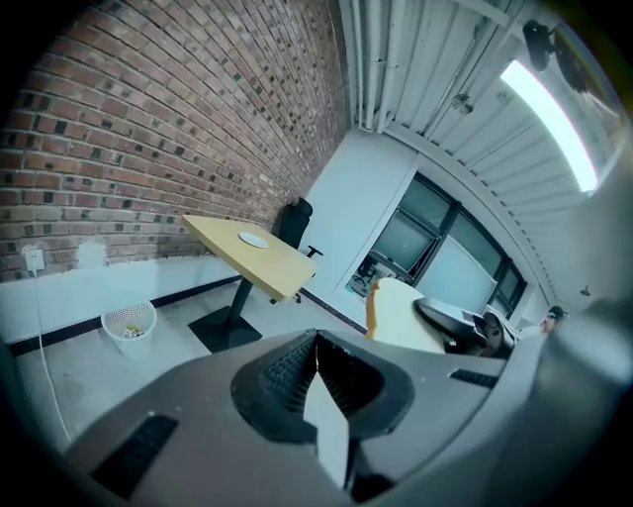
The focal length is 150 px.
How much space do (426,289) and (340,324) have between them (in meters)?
1.487

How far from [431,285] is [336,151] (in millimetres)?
2583

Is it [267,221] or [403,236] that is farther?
[403,236]

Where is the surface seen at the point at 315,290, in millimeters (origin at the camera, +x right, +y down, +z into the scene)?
(-30, 538, 2143)

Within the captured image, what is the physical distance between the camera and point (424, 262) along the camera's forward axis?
6.777 ft

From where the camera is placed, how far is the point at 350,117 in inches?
65.73

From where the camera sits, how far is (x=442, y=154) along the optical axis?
1.585 m

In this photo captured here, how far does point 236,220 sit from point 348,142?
2010 mm

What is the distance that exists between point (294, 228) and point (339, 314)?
1.373m

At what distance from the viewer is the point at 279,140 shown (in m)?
0.998

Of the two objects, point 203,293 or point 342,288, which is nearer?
point 203,293

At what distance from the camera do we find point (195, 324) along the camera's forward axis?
0.813 metres

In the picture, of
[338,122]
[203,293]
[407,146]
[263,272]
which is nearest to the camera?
[263,272]

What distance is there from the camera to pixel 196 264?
36.75 inches

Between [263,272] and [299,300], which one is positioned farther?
[299,300]

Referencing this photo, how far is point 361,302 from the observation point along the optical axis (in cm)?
203.3

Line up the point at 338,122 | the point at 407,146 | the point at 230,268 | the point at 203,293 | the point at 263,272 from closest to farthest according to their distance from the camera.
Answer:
the point at 263,272 < the point at 203,293 < the point at 230,268 < the point at 338,122 < the point at 407,146

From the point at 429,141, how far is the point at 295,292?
2.763m

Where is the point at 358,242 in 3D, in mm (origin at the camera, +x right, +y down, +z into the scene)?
(566, -161, 1992)

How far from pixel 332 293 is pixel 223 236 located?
1.766 metres

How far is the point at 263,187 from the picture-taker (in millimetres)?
1203

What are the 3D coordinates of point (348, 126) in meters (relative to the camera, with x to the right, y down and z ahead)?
(0.471, -1.908, 1.807)

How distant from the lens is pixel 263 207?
1.369m
